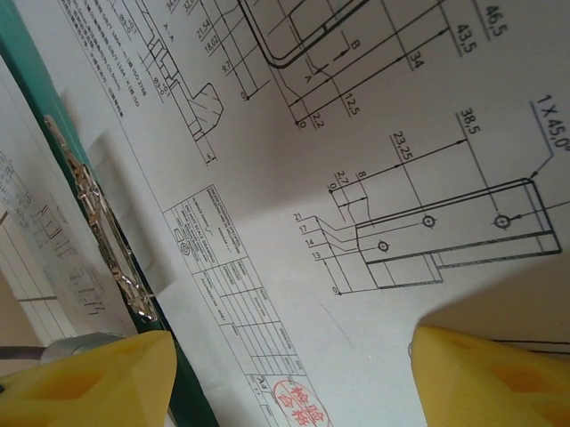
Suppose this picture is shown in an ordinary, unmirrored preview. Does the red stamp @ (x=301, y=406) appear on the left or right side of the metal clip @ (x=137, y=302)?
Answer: Right
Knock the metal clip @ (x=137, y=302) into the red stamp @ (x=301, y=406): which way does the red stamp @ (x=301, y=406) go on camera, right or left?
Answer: Right
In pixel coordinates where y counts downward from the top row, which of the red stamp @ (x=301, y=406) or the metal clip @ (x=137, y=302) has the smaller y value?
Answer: The metal clip
